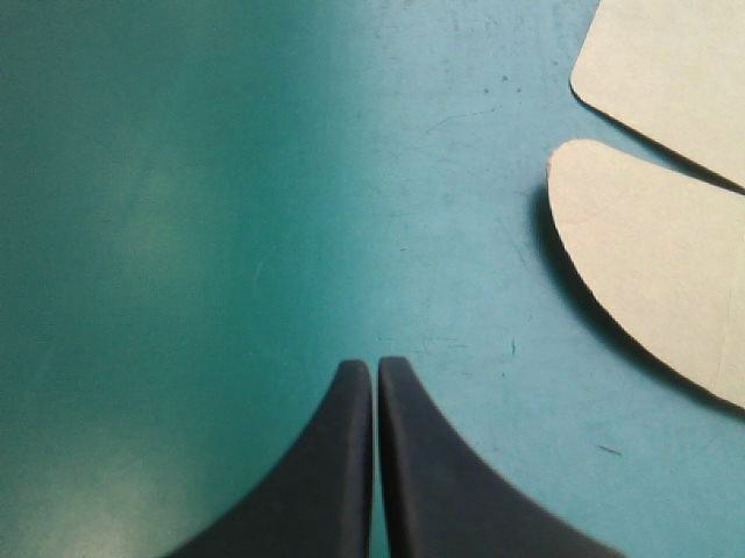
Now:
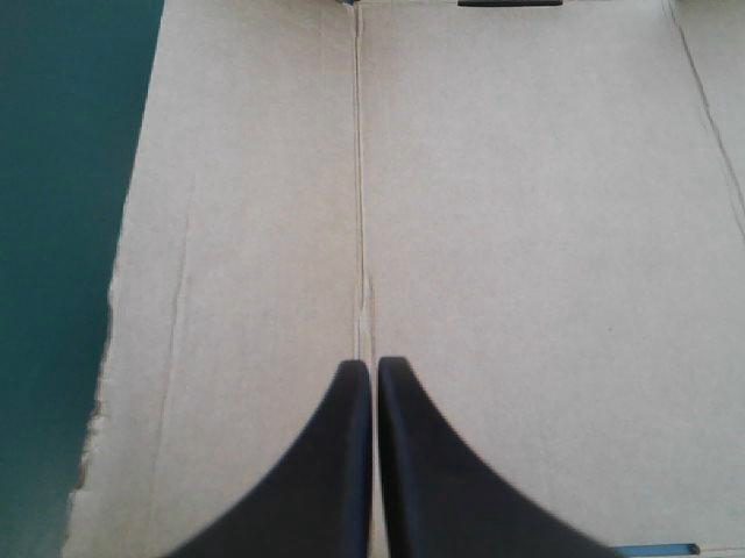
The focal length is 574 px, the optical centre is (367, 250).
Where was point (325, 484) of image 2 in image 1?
on the gripper
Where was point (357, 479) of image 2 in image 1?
on the gripper
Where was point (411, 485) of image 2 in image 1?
on the gripper
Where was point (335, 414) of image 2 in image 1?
on the gripper
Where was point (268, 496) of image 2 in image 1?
on the gripper
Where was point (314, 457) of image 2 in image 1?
on the gripper
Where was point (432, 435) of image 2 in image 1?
on the gripper
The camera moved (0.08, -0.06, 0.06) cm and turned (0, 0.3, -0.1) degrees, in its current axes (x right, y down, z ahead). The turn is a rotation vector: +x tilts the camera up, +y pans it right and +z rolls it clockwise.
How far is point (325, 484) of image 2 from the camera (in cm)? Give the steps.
Same point in image 1: it moves with the camera, so can't triangulate
Estimated depth ≈ 7.3 cm
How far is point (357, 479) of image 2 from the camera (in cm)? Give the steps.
Same point in image 1: it moves with the camera, so can't triangulate
Estimated depth ≈ 7.5 cm
